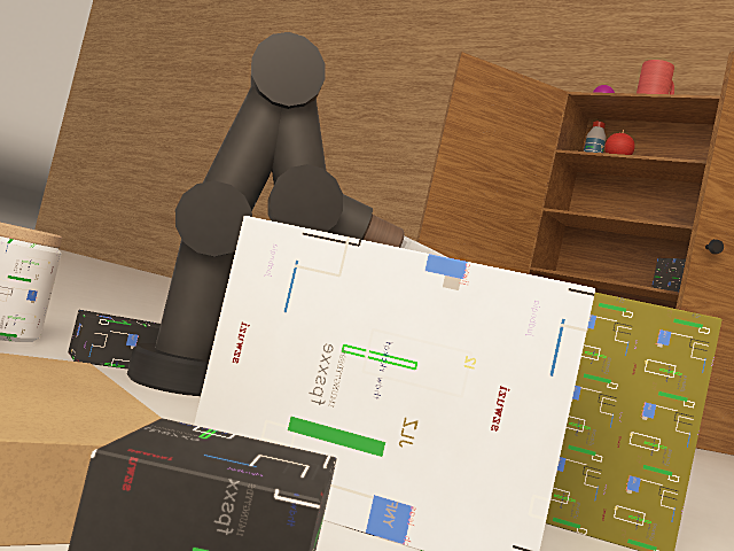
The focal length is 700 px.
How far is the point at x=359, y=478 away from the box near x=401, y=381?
0.06 meters

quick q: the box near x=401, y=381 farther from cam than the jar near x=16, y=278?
Nope

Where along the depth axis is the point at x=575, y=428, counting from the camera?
0.51 meters

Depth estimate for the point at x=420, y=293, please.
0.41 meters

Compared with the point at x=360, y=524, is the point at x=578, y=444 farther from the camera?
Yep

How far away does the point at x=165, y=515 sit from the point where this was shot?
0.21 meters

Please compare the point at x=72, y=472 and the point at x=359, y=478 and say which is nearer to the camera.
The point at x=72, y=472

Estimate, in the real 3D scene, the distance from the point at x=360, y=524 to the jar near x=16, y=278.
0.56 meters

